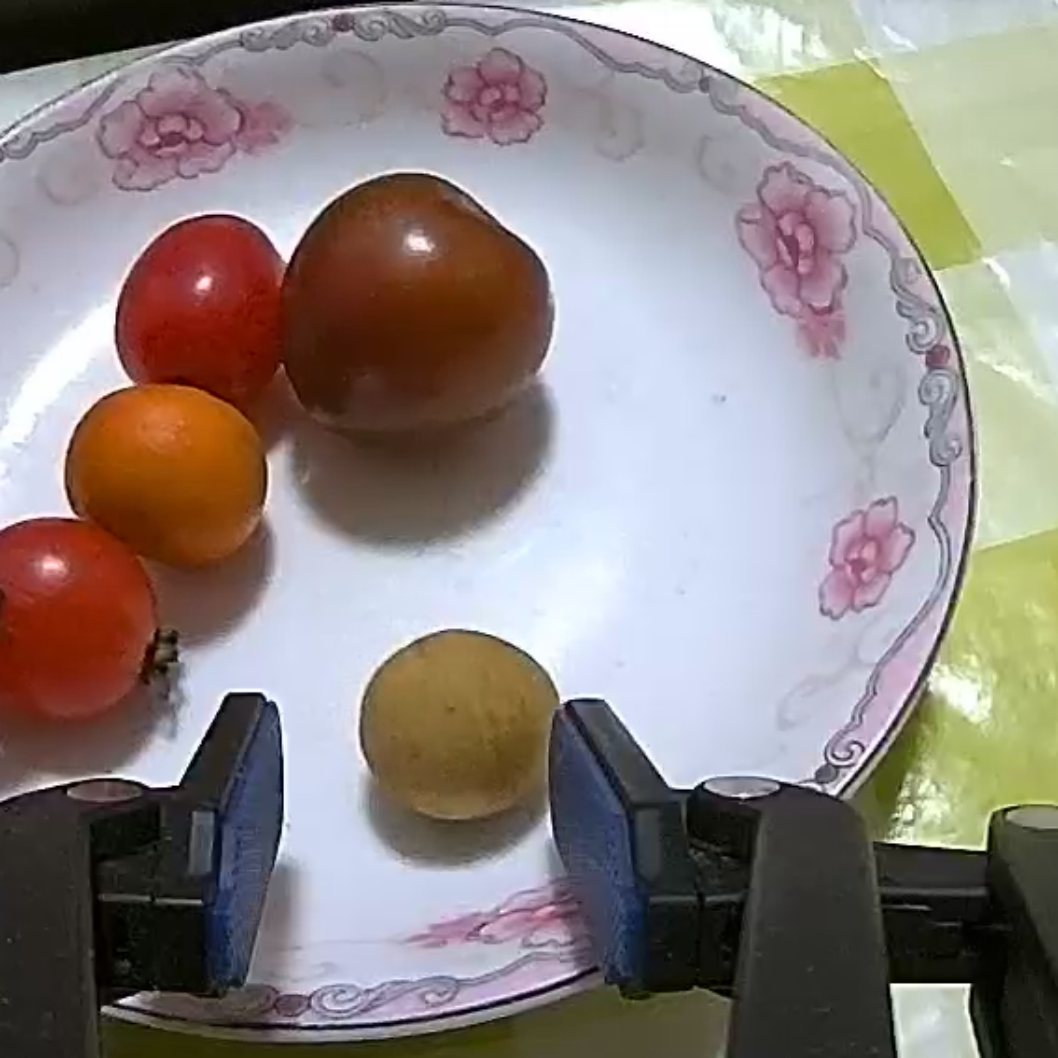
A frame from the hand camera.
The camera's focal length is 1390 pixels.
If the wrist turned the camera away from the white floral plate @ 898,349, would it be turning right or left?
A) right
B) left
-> B
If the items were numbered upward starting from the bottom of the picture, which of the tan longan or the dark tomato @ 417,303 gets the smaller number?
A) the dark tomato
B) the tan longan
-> B
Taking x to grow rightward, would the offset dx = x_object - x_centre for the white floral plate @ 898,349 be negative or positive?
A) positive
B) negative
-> A
